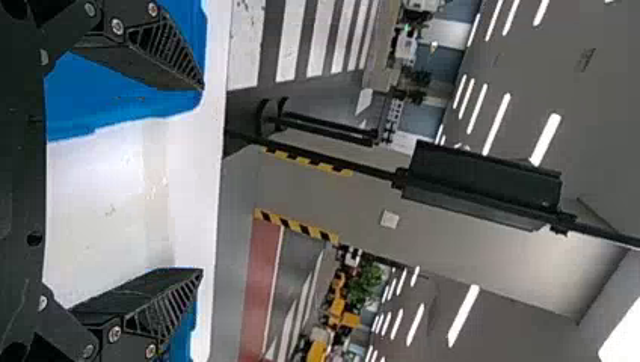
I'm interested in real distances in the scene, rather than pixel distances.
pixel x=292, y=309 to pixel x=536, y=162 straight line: 466.5 cm
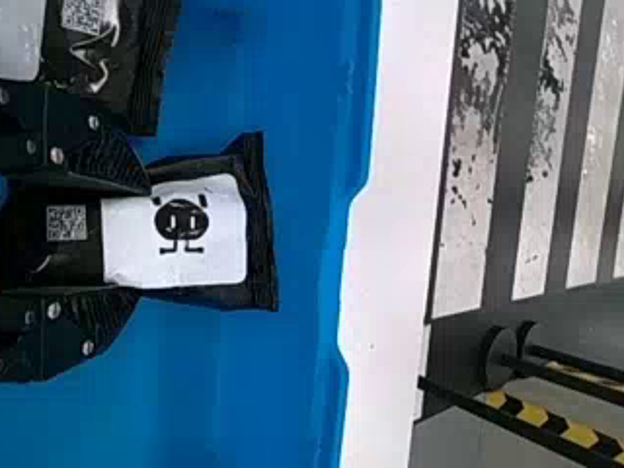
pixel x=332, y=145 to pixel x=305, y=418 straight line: 12.8 cm
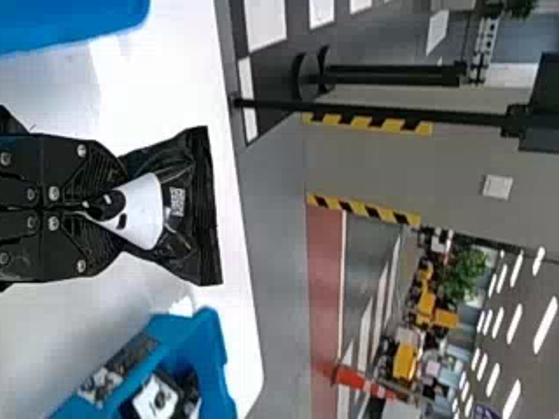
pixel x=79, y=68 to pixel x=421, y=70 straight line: 238.6 cm
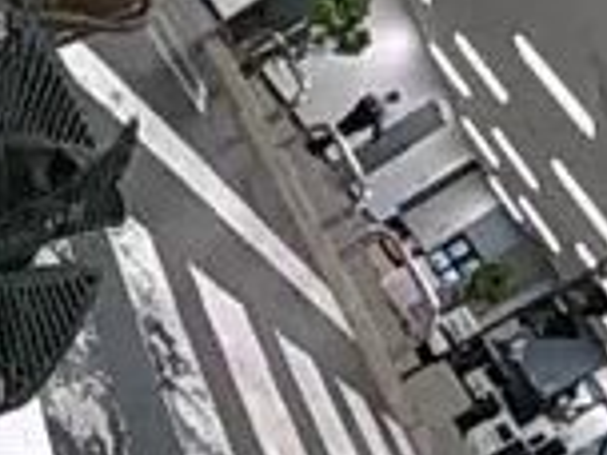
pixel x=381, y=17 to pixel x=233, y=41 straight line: 143.5 cm
